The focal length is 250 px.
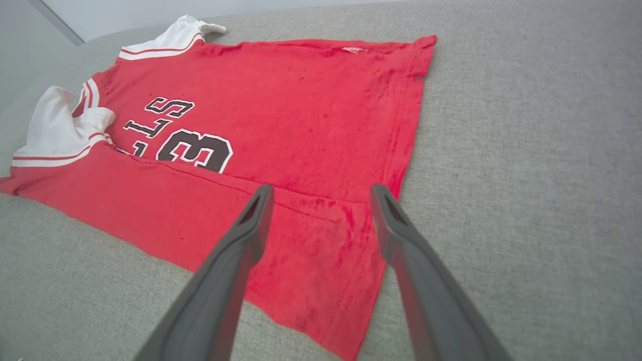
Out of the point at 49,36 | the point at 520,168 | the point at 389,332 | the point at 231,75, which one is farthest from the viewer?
the point at 49,36

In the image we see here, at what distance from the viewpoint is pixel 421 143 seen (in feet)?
0.595

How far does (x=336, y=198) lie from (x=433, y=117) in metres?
0.101

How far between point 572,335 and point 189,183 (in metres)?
0.266

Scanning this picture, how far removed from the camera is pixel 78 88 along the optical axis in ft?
1.197

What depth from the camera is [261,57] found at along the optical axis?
0.920 feet

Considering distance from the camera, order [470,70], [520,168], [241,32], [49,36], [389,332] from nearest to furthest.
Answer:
[389,332], [520,168], [470,70], [241,32], [49,36]

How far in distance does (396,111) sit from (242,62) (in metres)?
0.193

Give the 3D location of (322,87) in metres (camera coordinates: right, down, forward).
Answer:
(0.004, -0.085, 0.232)

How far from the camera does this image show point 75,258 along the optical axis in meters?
0.212

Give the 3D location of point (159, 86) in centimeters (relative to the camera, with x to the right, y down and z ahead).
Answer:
(-19.8, -11.2, 30.1)

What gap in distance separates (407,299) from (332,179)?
0.383 feet

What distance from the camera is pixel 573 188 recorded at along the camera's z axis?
0.146 meters

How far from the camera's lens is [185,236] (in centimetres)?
18.5

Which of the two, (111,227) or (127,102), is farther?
(127,102)

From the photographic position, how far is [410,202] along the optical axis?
16.2 cm

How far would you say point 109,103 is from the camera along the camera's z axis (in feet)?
1.018

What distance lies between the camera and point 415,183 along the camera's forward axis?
0.549 ft

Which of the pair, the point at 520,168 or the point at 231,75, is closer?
the point at 520,168

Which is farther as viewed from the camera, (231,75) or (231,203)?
(231,75)

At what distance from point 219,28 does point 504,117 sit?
1.203 ft

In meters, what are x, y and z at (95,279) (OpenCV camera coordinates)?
(-0.188, 0.087, 0.197)

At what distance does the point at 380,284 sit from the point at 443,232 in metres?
0.050
